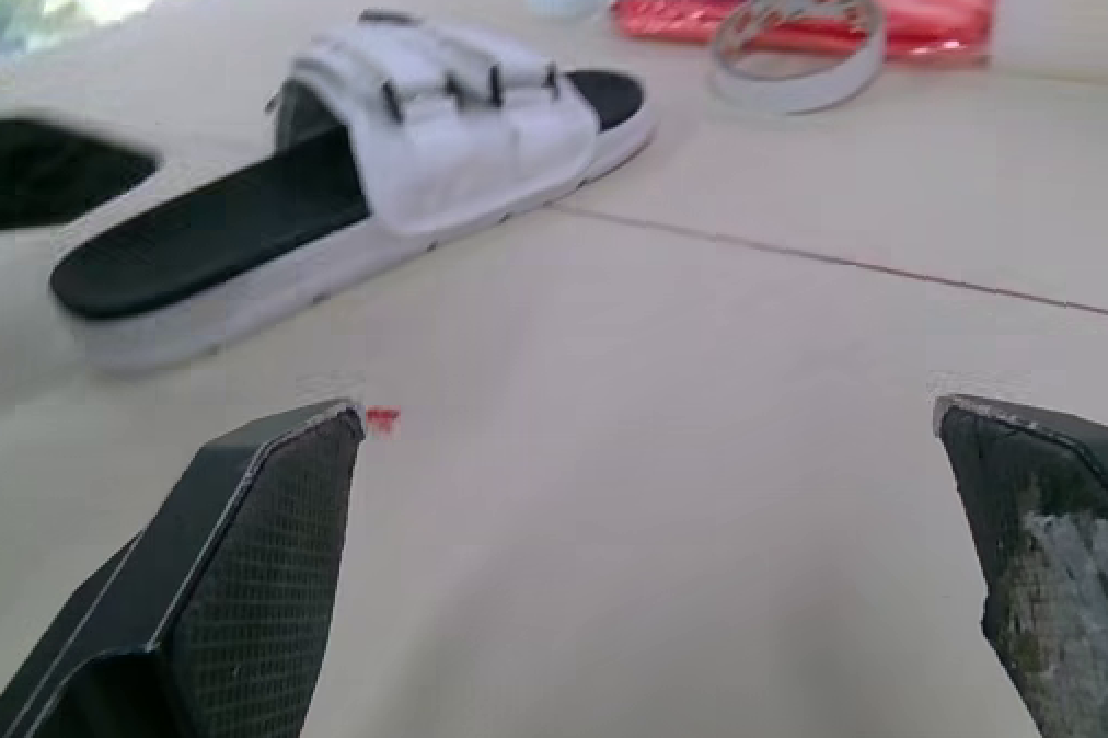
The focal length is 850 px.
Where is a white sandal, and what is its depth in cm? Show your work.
Position in the image: (423, 134)
Opposite edges: (51, 287), (554, 66)
Apparent size = √((554 − 51)² + (287 − 66)²) = 549 px
Actual size ≈ 21.3 cm
Distance from the camera = focal length × actual size ÷ apparent size = 850 × 21.3 ÷ 549 = 33.0 cm
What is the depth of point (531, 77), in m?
0.351
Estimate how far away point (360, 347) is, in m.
0.291
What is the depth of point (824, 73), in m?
0.393
